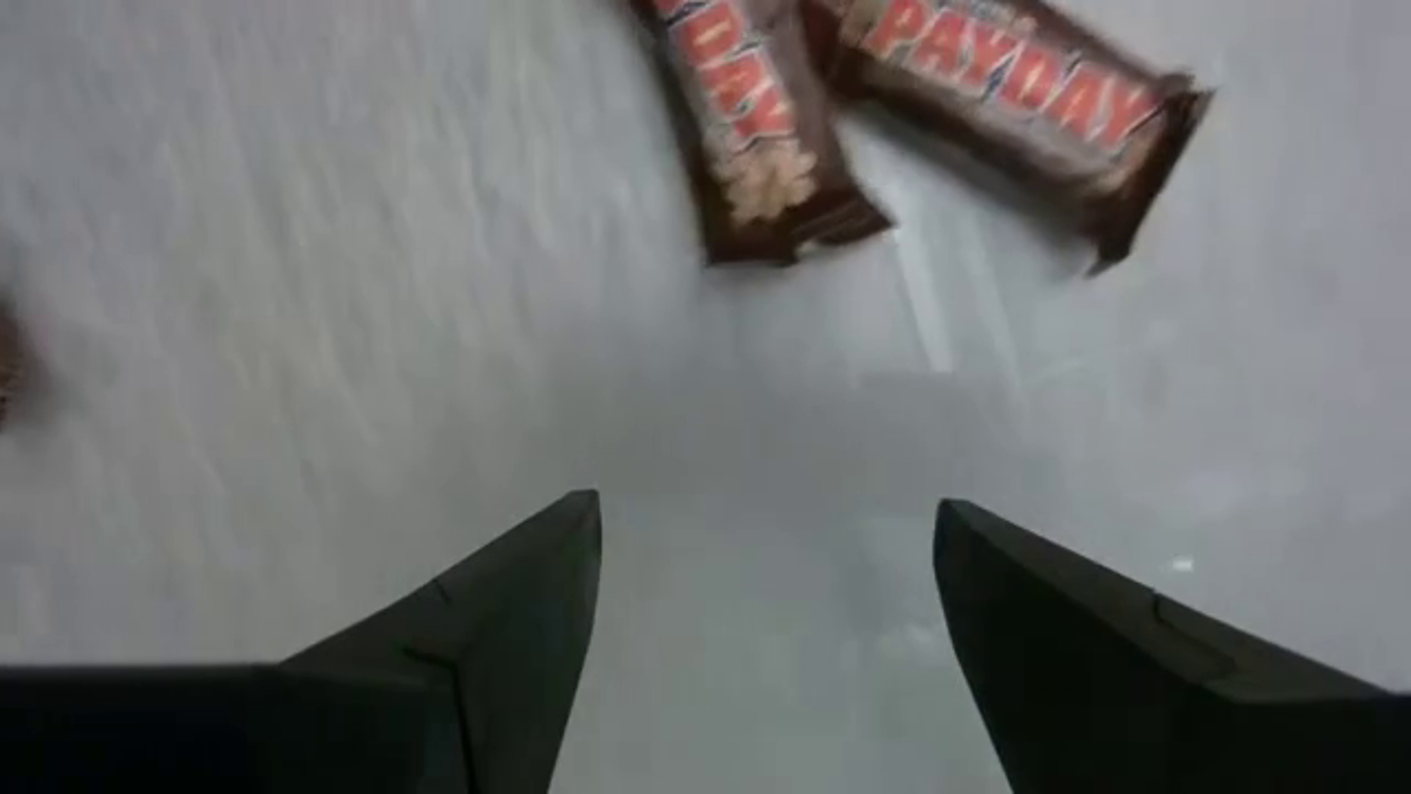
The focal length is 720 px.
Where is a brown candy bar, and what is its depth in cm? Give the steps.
Location: (781, 201)
Endpoints: (680, 141), (825, 96)
Apparent size = sqrt((825 - 680)^2 + (141 - 96)^2) = 152 px
Physical size ≈ 3.1 cm
Distance = focal length * physical size / apparent size = 720 * 3.1 / 152 = 14.7 cm
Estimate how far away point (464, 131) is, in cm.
16.9
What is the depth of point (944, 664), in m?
0.172
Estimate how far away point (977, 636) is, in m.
0.092
